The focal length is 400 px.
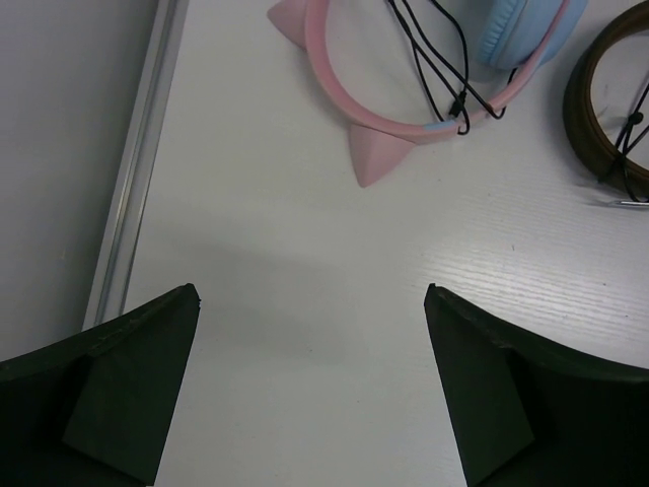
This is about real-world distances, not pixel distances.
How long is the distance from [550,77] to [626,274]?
16.5cm

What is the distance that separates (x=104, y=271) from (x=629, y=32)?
0.457 metres

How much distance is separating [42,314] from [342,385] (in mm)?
277

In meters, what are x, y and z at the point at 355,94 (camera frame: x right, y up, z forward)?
(0.022, 0.122, 0.325)

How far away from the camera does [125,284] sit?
13.11 inches

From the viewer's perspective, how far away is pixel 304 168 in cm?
32.5

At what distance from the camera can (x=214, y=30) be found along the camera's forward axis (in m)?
0.338

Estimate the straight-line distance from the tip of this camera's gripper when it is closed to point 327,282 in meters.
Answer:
0.170

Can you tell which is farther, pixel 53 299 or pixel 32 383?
pixel 53 299

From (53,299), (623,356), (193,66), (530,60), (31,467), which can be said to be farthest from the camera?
(53,299)

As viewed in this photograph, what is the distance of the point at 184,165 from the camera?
333mm

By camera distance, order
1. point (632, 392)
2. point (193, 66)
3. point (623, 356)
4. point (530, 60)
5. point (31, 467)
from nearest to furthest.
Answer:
point (632, 392), point (31, 467), point (530, 60), point (623, 356), point (193, 66)

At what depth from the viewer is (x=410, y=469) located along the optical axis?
30.5cm

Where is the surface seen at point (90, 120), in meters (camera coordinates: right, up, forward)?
(-0.237, 0.124, 0.393)

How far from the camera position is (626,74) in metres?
0.310

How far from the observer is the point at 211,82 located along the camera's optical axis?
1.100 feet

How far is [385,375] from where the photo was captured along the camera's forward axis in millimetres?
311

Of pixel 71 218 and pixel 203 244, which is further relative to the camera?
pixel 71 218

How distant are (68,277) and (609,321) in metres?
0.465

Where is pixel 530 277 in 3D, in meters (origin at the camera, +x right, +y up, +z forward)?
(0.157, -0.026, 0.307)

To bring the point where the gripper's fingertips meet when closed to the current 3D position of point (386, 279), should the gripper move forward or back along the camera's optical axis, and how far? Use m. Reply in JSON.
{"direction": "forward", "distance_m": 0.166}

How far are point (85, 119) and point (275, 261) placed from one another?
0.818 feet

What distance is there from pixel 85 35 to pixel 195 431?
37.6cm

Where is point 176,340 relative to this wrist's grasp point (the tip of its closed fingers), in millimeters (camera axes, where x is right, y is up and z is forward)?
(-42, -13, -21)

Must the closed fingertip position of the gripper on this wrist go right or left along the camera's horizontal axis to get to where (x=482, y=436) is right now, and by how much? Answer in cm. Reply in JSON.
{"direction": "right", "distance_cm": 4.4}

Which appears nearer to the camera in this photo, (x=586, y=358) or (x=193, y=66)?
(x=586, y=358)

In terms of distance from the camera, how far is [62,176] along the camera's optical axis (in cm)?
37.5
